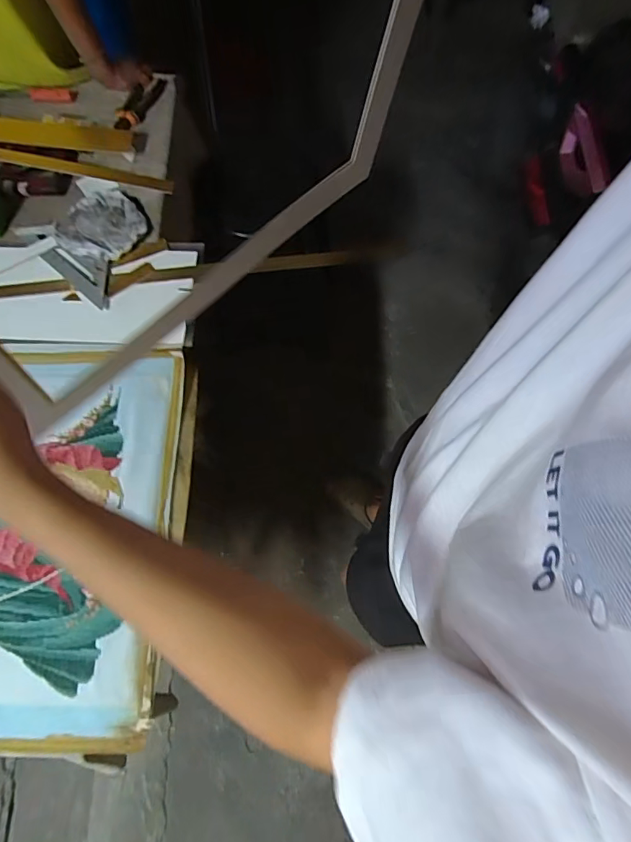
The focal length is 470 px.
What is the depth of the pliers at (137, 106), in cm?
93.9
